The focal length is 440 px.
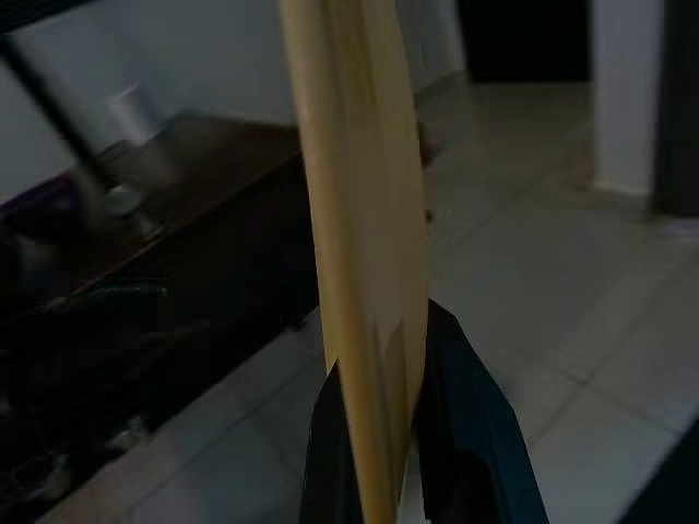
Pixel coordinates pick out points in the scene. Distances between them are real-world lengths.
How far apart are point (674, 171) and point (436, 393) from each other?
1.164 meters

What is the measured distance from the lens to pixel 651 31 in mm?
872

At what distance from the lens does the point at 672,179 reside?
98.9cm

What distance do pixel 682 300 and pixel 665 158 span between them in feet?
1.077

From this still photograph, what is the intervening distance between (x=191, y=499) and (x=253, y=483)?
14.0 cm

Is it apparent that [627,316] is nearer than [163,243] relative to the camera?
No

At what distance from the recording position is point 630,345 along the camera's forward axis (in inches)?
32.74

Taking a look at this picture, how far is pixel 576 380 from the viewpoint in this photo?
2.695ft

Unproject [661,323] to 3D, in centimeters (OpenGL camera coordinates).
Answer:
(59.1, -12.7, -84.0)

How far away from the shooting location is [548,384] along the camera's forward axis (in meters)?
0.834

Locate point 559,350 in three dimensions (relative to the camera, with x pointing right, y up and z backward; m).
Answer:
(0.414, -0.186, -0.874)

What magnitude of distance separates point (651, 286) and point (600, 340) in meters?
0.169

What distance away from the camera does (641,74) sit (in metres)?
0.924

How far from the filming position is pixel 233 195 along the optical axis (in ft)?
1.408

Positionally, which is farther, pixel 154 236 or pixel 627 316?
pixel 627 316

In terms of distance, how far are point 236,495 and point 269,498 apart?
0.076m

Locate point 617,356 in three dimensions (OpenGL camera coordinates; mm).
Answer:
(501, -187, -827)

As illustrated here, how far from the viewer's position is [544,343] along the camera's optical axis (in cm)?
89.8

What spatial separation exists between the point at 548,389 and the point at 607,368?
4.47 inches

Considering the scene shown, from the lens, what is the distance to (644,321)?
0.855 metres

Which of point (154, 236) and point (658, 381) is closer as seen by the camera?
point (154, 236)
